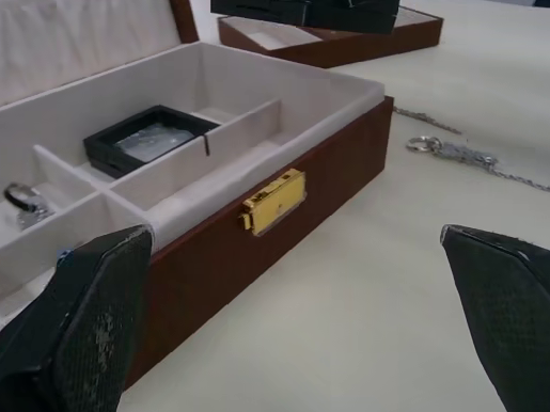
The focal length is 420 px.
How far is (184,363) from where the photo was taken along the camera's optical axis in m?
0.167

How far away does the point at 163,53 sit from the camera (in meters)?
0.313

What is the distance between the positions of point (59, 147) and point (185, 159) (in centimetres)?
8.7

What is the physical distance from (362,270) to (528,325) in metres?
0.134

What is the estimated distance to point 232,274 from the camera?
0.610 ft

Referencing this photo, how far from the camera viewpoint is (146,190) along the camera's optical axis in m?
0.243

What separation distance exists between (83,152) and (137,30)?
10.6cm

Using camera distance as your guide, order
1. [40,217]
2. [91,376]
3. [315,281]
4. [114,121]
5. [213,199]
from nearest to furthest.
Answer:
1. [91,376]
2. [213,199]
3. [315,281]
4. [40,217]
5. [114,121]

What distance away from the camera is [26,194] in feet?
0.808

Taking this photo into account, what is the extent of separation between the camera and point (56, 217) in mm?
204

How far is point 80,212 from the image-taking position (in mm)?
214

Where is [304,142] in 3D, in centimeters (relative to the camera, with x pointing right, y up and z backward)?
(1.4, 3.0, -20.2)

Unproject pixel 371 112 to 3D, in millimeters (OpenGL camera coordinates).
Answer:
(54, 52, -235)

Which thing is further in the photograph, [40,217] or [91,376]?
[40,217]

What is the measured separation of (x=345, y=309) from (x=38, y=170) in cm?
20.8

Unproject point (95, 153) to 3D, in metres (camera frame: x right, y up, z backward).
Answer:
(-0.122, 0.036, -0.281)

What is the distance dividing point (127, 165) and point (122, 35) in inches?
4.46

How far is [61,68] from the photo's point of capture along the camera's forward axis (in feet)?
0.922

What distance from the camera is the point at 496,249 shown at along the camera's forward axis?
8.0cm

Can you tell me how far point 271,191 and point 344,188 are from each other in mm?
73

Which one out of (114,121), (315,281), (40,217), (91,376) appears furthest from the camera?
(114,121)

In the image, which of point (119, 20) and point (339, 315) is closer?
point (339, 315)

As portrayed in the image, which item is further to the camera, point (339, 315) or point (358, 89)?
point (358, 89)
